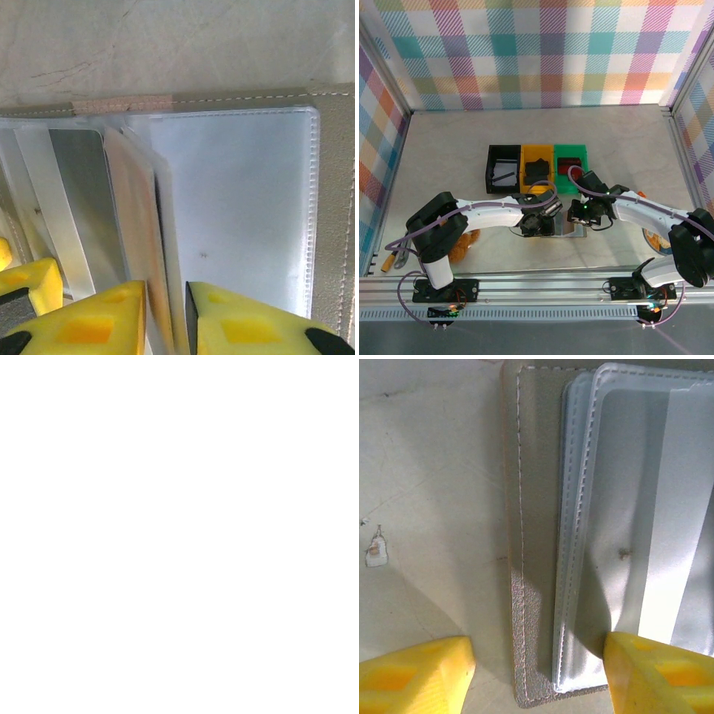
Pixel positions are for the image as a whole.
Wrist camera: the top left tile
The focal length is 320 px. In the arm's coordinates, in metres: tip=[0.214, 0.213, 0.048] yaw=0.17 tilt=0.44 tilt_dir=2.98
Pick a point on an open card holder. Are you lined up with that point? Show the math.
Open card holder: at (339, 185)
Going straight down, the gripper lands at: (167, 296)
Gap right in the image ≈ 0.044 m
Gap up in the image ≈ 0.029 m
Image right, in the arm's axes = (cos(yaw), sin(yaw)) = (cos(0.17), sin(0.17)) = (0.986, 0.169)
Image up, in the arm's axes = (-sin(yaw), cos(yaw)) = (-0.169, 0.986)
Move = gap right × image right + gap up × image up = 0.044 × (0.986, 0.169) + 0.029 × (-0.169, 0.986) = (0.038, 0.036) m
Goal = tip + move = (0.214, 0.213) + (0.038, 0.036) = (0.252, 0.249) m
Length of the move = √(0.038² + 0.036²) = 0.052 m
Lined up (within 0.02 m)? 0.052 ≥ 0.02, so no
